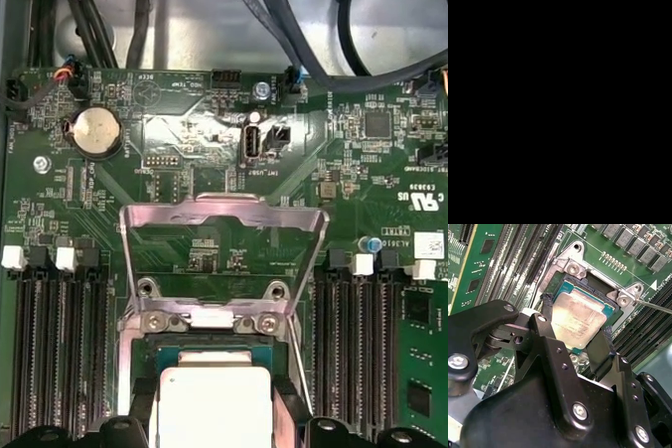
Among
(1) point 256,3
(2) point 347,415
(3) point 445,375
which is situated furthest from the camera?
(2) point 347,415

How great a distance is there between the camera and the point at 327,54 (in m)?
0.195

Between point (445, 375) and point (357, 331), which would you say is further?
point (357, 331)

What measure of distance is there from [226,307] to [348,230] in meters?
0.062

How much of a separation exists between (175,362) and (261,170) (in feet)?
0.286

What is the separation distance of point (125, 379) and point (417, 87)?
177 millimetres

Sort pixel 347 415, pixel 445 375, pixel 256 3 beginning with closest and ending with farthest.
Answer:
pixel 256 3 → pixel 445 375 → pixel 347 415

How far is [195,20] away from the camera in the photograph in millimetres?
191

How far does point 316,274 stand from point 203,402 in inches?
2.73

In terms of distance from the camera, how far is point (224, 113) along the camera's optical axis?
17.4 cm

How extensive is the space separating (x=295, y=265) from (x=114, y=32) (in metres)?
0.141

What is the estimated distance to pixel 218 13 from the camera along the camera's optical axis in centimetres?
19.2

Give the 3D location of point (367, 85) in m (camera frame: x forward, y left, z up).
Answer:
(0.172, -0.061, 0.058)

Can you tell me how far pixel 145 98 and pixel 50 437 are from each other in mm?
133

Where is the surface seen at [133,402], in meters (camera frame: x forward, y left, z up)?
(0.126, 0.030, -0.059)

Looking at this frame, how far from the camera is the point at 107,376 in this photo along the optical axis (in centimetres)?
15.8

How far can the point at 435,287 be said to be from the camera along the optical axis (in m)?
0.150

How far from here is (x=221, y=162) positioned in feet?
0.563

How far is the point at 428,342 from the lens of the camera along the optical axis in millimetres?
151

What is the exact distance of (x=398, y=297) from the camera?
0.166m

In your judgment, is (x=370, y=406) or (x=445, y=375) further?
(x=370, y=406)

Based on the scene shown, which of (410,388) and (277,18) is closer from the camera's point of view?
(277,18)

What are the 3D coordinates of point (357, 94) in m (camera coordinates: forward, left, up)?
(0.180, -0.059, 0.057)
